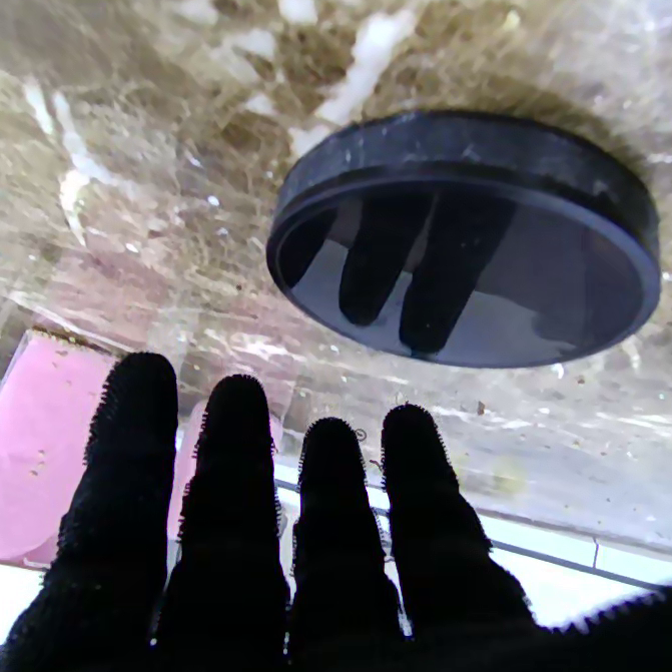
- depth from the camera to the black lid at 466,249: 10.7 centimetres
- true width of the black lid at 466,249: 7.5 centimetres
